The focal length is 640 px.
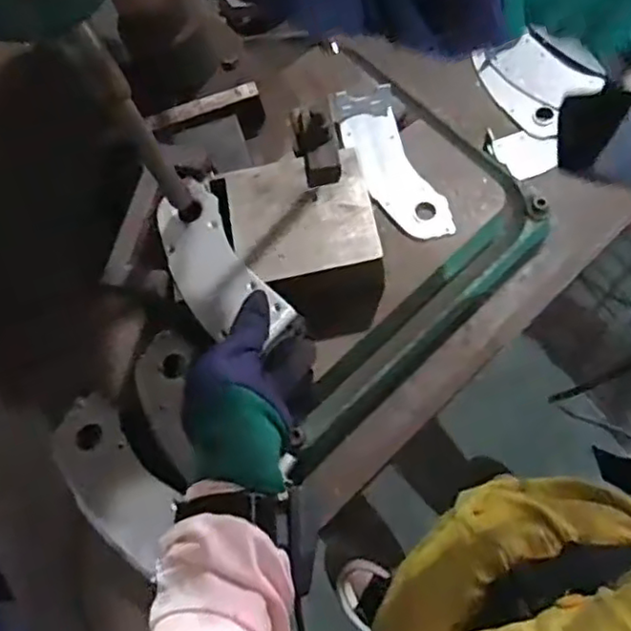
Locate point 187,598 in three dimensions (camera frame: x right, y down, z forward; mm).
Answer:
(-72, 159, 413)

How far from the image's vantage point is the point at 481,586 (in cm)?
38.1

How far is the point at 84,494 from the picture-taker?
597mm

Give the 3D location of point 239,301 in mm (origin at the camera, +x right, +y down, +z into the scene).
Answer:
(-63, -17, 548)

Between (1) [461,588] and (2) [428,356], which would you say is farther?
(2) [428,356]

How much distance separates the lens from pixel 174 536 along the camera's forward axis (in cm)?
44.2

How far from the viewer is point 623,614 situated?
25.0 cm

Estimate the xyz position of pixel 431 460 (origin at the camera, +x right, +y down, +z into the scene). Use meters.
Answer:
(0.241, 0.281, 1.357)

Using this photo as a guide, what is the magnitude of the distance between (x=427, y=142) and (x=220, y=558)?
0.44m

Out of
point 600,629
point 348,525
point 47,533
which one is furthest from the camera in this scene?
point 348,525

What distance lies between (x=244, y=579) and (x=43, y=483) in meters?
0.39

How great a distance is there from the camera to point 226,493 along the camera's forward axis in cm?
45.0

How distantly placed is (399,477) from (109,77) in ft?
3.59

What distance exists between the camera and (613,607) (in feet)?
0.84

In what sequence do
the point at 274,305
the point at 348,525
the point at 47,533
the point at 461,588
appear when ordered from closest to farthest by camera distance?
the point at 461,588, the point at 274,305, the point at 47,533, the point at 348,525

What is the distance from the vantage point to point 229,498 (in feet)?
1.47

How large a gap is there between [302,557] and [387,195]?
0.34 metres

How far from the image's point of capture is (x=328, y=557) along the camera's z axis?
1.31 meters

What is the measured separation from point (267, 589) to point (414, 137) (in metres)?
0.44

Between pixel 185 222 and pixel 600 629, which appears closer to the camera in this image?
pixel 600 629

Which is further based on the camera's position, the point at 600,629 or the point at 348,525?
the point at 348,525

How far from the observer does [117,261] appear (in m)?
0.56

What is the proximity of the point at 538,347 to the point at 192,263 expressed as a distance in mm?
981
